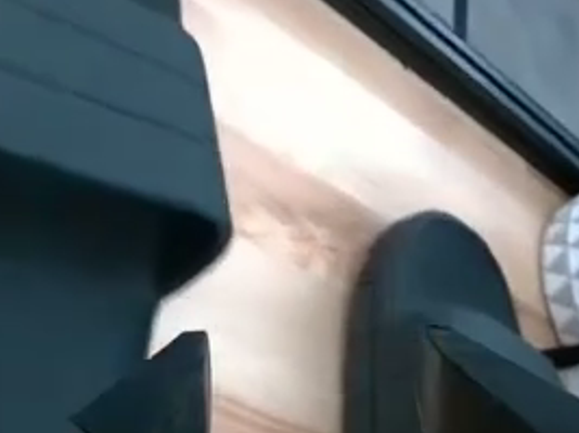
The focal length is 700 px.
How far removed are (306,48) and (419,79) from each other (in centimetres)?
8.3

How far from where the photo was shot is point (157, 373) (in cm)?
8.6

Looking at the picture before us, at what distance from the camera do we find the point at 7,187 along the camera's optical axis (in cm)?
14.7

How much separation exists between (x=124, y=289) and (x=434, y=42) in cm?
23.6

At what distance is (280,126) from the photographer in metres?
0.287

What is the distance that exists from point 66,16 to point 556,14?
294.7cm

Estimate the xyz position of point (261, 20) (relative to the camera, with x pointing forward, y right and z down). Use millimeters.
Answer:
(298, -12, -82)

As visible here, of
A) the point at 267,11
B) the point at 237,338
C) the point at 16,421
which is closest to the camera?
the point at 16,421

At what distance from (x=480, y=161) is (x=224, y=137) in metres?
0.178

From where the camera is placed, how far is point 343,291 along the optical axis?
11.10 inches

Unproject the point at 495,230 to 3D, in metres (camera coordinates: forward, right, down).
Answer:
(0.376, 0.107, 0.008)

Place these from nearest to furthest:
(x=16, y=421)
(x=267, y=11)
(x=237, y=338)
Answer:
1. (x=16, y=421)
2. (x=237, y=338)
3. (x=267, y=11)

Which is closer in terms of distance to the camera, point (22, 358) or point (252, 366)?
point (22, 358)

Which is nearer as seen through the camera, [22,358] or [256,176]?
[22,358]

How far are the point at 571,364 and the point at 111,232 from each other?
0.747 feet

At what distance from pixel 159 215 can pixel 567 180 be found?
1.109ft

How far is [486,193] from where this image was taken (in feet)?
1.253

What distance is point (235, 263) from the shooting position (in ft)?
0.814

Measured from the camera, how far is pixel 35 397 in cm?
15.6

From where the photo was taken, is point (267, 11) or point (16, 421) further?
point (267, 11)

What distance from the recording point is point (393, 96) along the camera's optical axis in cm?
34.8

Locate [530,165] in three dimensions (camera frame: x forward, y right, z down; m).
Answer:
(0.426, 0.142, -0.030)

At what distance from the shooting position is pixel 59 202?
15.3 centimetres
